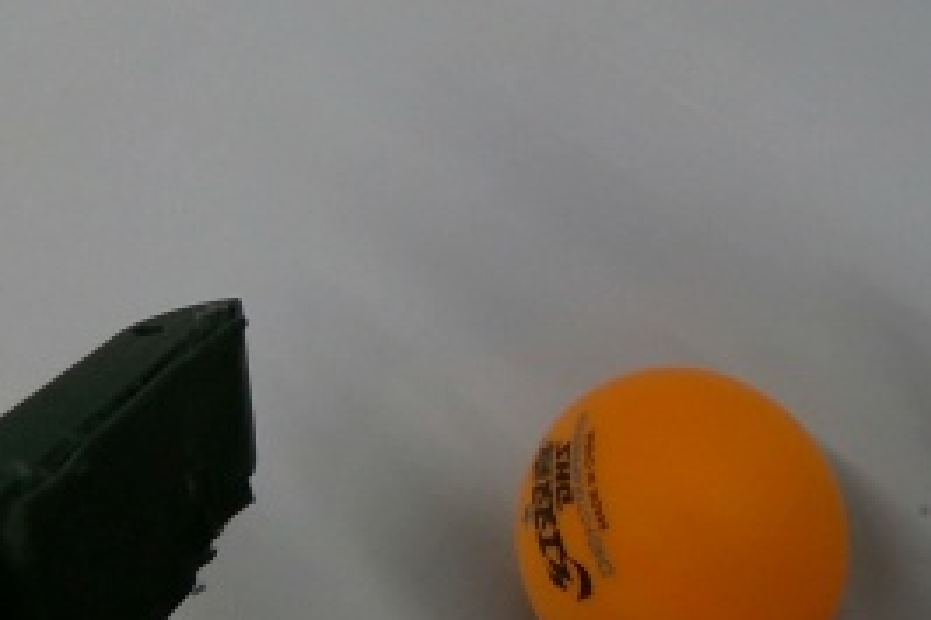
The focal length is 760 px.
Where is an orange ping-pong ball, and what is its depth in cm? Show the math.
Pixel: (684, 523)
Edge pixels: (516, 528), (848, 528)
Apparent span = 848 − 516 = 332 px
Real span ≈ 3.8 cm
Depth = focal length × real span ÷ apparent span = 760 × 3.8 ÷ 332 = 8.7 cm
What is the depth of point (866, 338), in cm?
12.7
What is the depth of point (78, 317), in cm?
13.6
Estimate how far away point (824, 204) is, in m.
0.14
